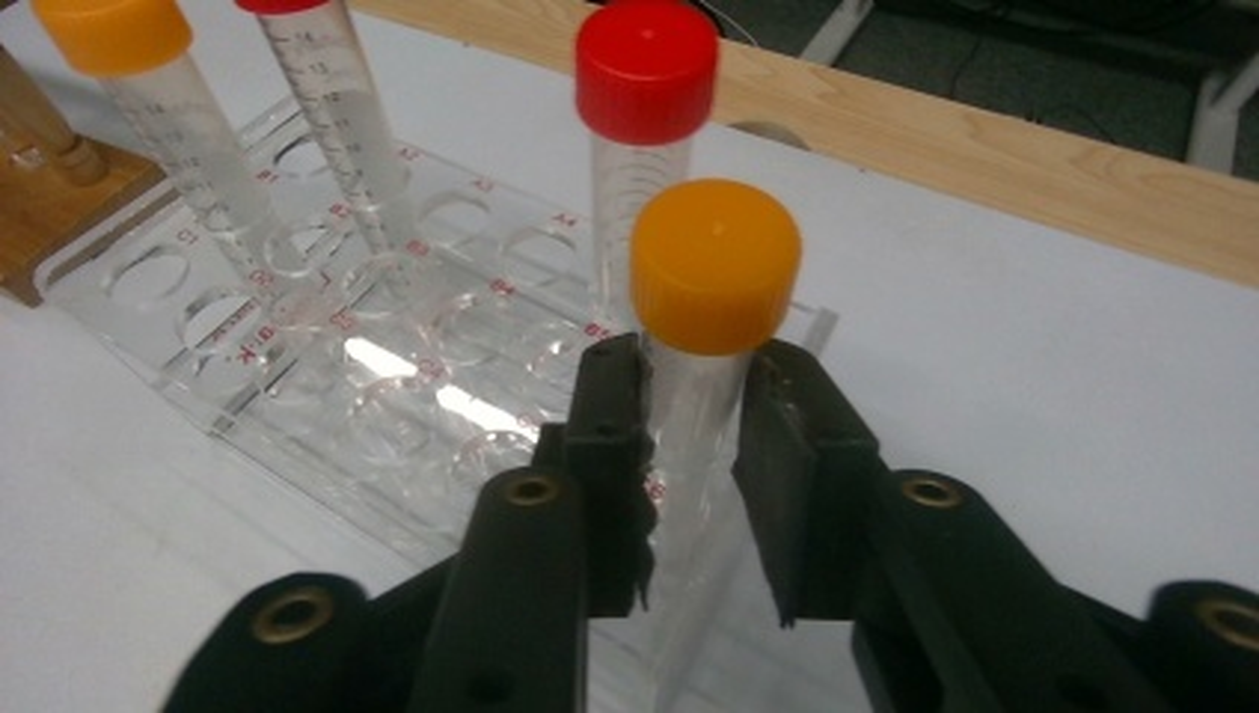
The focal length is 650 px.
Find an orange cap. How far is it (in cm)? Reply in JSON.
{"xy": [714, 245], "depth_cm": 6.2}
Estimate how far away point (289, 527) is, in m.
0.181
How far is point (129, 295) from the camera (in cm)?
13.9
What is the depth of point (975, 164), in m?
0.296
